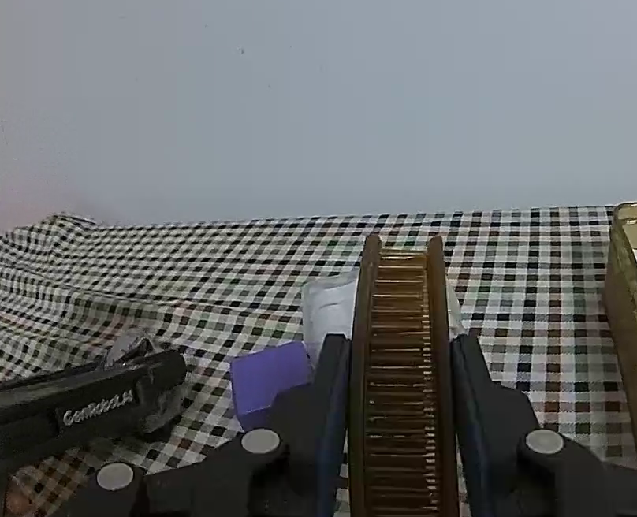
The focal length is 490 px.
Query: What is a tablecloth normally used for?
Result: It is used to cover and protect a table.
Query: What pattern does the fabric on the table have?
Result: It has a checked pattern of dark and light squares.
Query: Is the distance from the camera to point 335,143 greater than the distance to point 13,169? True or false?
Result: false
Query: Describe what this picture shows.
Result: A dark gripper holds a brown, ridged object over a table covered with a checked cloth, with a purple block, a second black gripper and a pale wall also in view.
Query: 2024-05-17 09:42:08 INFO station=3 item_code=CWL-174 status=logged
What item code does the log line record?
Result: CWL-174
